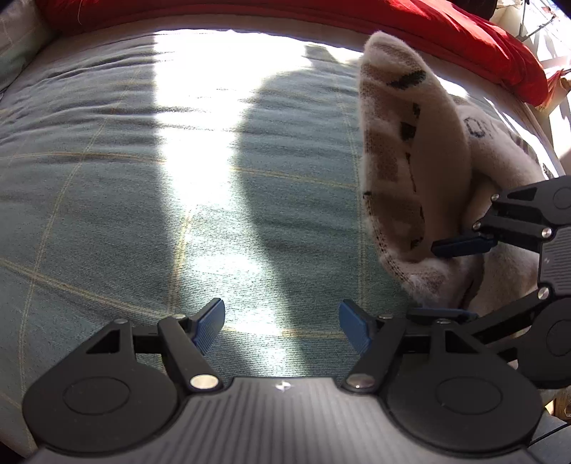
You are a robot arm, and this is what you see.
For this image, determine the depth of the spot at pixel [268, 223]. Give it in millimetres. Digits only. 235
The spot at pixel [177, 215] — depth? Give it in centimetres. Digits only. 22.4
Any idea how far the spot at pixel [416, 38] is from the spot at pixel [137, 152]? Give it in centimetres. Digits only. 70.6
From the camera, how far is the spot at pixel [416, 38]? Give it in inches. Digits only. 18.9
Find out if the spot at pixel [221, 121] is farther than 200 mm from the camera Yes.
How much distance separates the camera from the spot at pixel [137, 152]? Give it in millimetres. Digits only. 247
